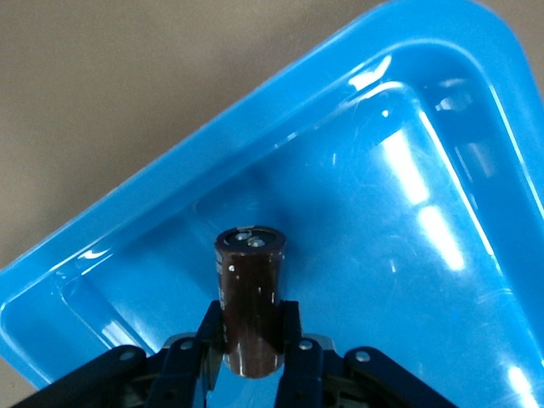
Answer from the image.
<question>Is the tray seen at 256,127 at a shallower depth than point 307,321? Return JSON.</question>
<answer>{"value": true}</answer>
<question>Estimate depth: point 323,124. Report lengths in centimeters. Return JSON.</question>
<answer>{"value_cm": 13.9}</answer>
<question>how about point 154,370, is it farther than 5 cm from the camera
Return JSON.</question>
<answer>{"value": true}</answer>
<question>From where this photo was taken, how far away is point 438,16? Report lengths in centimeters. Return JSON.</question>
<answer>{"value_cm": 9.7}</answer>
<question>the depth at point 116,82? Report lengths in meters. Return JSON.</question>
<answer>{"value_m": 0.143}</answer>
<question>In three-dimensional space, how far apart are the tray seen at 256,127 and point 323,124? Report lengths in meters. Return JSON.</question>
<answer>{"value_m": 0.038}</answer>
